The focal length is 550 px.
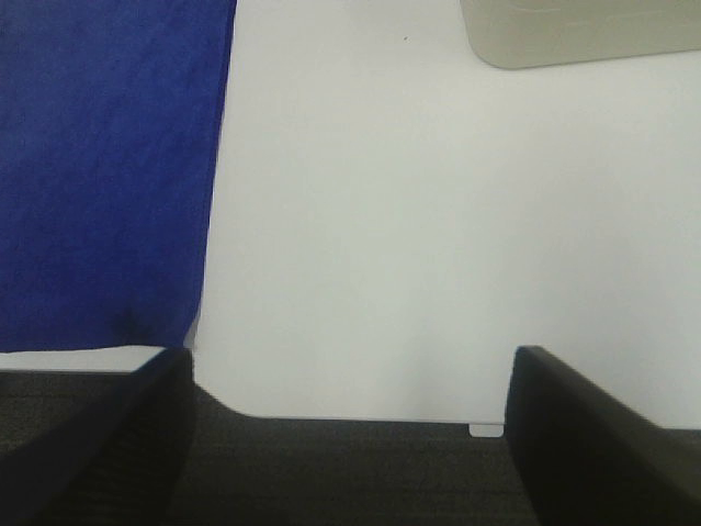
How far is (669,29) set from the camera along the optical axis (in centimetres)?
35.7

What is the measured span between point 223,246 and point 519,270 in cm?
19.2

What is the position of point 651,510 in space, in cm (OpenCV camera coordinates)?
(3.8, 3.1, 7.1)

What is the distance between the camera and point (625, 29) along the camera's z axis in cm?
35.4

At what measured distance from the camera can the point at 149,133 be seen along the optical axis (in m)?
0.389

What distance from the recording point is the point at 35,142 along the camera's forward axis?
390mm

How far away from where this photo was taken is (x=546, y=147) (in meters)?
0.372

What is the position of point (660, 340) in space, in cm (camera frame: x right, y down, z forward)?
(18.6, 4.6, 33.3)

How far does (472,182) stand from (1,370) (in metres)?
0.325

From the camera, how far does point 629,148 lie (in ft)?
1.210

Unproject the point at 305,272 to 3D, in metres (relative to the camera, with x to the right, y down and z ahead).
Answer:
(-0.029, 0.006, 0.355)

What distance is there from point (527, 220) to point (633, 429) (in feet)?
0.943

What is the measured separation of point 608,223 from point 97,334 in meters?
0.333

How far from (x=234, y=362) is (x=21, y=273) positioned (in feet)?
0.510

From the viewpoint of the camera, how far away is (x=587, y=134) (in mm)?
373

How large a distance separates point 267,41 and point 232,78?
0.131 feet

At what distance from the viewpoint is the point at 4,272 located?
36.4cm

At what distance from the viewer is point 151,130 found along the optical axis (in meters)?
0.389
